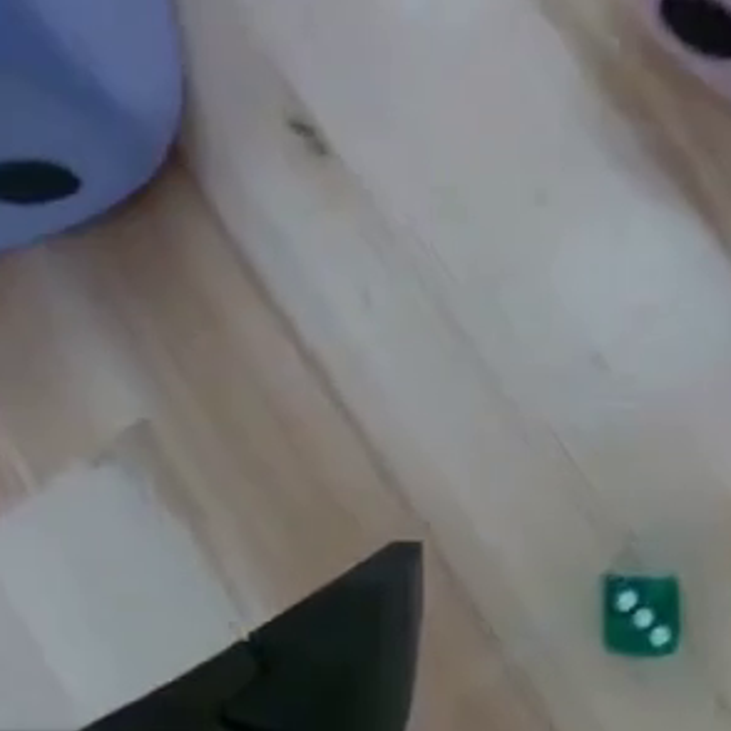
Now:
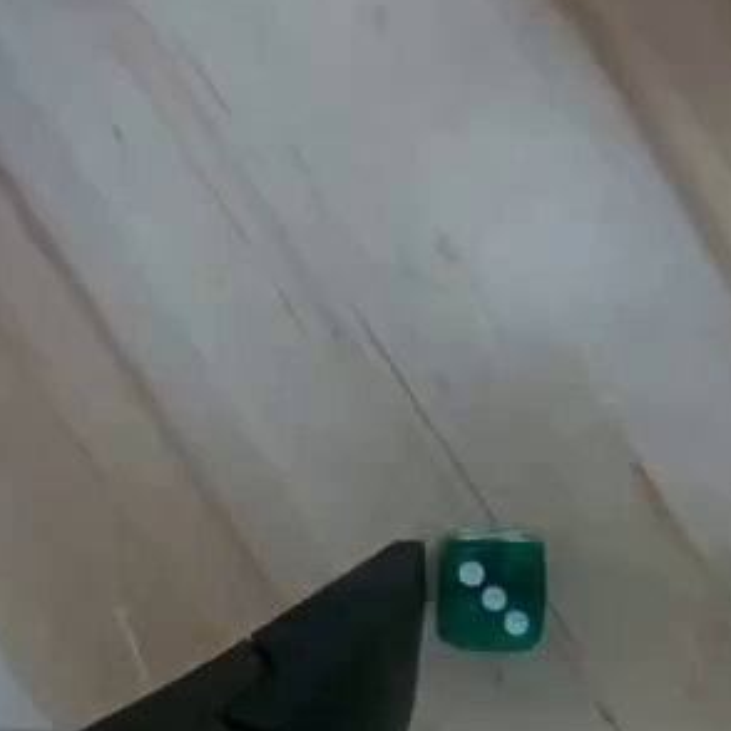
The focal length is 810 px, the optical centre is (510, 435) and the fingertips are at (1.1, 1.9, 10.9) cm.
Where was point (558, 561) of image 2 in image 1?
[688, 589]
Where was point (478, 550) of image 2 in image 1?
[630, 583]
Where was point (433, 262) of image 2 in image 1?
[584, 366]
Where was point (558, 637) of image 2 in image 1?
[691, 646]
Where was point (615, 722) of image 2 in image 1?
[730, 709]
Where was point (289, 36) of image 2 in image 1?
[476, 208]
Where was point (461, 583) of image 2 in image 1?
[617, 607]
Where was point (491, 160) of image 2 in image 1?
[621, 288]
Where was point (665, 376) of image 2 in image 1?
out of view
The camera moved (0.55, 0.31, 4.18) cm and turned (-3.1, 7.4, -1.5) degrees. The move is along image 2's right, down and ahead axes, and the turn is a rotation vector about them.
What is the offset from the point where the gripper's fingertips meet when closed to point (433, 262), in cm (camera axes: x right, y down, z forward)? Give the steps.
Same point in image 1: (584, 366)
Lens distortion: small
Without the rotation = (584, 366) rotated by (3.1, -7.4, 1.5) degrees = (482, 322)
Disparity in y = 322 - 262 = 60 px
Pixels from centre = 322 - 435 = -113 px
Depth = (focal length * move down - pixels from centre * move ahead) / disparity = (810 * 0.31 - (-113) * 4.18) / 60 = (251.1 - (-472.34)) / 60 = 723.44 / 60 = 12.1 cm
Right of the camera = (x - centre x) * depth / focal length = (433 - 510) * 12.1 / 810 = -1.2 cm
Down from the camera = (y - centre y) * depth / focal length = (262 - 435) * 12.1 / 810 = -2.6 cm
From the fingertips = (right, down, depth) - fingertips = (-1.2, -2.6, 12.1) - (1.1, 1.9, 10.9) = (-2.3, -4.5, 1.2) cm
Would closing now pinch that exact spot? no
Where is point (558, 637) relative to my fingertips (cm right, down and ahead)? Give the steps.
Same point in image 1: (691, 646)
Lens distortion: small
Without the rotation = (691, 646) rotated by (3.1, -7.4, 1.5) degrees = (577, 599)
Disparity in y = 599 - 637 = -38 px
Pixels from centre = 599 - 435 = 164 px
Depth = (focal length * move down - pixels from centre * move ahead) / disparity = (810 * 0.31 - 164 * 4.18) / (-38) = (251.1 - 685.52) / (-38) = -434.42 / (-38) = 11.4 cm
Right of the camera = (x - centre x) * depth / focal length = (558 - 510) * 11.4 / 810 = 0.7 cm
Down from the camera = (y - centre y) * depth / focal length = (637 - 435) * 11.4 / 810 = 2.8 cm
From the fingertips = (right, down, depth) - fingertips = (0.7, 2.8, 11.4) - (1.1, 1.9, 10.9) = (-0.4, 0.9, 0.5) cm
Would closing now pinch that exact spot? maybe
